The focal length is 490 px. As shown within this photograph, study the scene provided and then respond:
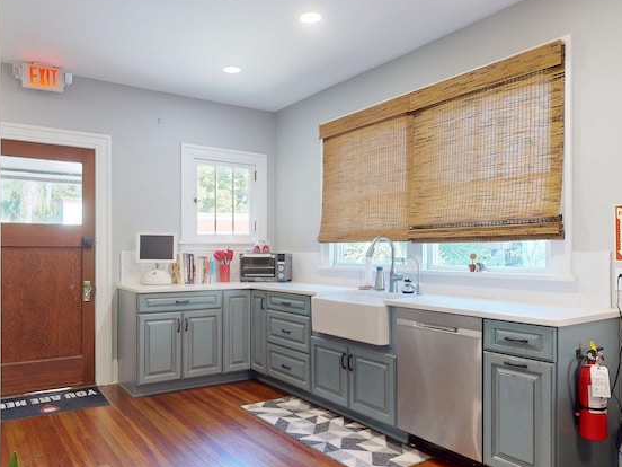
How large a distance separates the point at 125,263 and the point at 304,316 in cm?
174

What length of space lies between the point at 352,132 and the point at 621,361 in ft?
8.39

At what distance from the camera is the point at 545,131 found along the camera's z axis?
9.17ft

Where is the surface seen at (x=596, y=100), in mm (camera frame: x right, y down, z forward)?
(1505, -698, 2620)

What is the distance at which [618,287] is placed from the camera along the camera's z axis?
2518 millimetres

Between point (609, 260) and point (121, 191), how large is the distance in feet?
12.1

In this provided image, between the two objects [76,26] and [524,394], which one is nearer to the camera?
[524,394]

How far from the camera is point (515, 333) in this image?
2.34m

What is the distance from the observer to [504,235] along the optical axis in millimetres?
2930

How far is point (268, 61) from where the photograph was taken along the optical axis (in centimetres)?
382

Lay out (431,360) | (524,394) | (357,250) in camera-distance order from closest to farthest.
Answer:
1. (524,394)
2. (431,360)
3. (357,250)

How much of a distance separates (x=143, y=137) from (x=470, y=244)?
9.82 feet

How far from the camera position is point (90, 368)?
4.11 meters

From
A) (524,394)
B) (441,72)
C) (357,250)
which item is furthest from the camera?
(357,250)

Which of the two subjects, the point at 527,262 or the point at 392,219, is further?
the point at 392,219

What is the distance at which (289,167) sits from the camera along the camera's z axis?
5018mm

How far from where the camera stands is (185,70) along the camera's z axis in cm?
397

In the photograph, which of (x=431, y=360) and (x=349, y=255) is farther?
(x=349, y=255)

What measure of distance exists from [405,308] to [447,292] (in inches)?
22.3

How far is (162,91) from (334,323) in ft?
9.02

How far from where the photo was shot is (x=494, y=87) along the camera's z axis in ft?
10.0

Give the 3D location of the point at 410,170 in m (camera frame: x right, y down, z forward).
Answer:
(0.74, -0.46, 3.63)

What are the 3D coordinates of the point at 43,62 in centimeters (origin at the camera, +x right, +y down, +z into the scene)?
(-211, -135, 376)
